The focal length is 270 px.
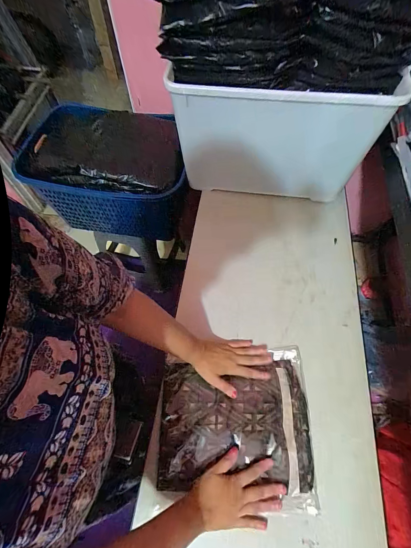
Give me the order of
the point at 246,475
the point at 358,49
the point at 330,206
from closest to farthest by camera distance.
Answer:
the point at 246,475 < the point at 358,49 < the point at 330,206

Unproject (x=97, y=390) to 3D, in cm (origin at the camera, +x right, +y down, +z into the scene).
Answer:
(-12.4, 13.3, 31.3)

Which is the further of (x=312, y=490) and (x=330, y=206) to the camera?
(x=330, y=206)

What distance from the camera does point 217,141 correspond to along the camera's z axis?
71.6 cm

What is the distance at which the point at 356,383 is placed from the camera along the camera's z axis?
62.1 centimetres

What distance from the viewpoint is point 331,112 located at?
58.9 centimetres

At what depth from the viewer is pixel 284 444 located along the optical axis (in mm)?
534

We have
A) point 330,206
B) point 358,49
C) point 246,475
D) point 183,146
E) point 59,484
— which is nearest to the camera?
point 59,484

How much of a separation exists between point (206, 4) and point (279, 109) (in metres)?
0.24

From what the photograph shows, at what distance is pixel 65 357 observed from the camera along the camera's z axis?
281 mm

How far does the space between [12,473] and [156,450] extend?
1.161ft

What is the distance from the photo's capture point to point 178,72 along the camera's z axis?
646 millimetres

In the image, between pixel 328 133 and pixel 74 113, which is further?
pixel 74 113

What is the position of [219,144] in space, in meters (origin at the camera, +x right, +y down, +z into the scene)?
(0.037, -0.344, 0.724)

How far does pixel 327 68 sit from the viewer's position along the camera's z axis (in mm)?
588

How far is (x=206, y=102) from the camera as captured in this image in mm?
606

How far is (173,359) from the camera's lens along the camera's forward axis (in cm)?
61.5

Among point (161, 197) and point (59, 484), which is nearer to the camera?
point (59, 484)

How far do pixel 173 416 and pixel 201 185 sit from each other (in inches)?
25.11

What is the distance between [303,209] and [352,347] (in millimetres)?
437

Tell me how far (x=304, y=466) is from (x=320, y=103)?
728 millimetres

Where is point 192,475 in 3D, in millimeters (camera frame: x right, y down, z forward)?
(-25, 379, 513)

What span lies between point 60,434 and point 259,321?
51.2cm
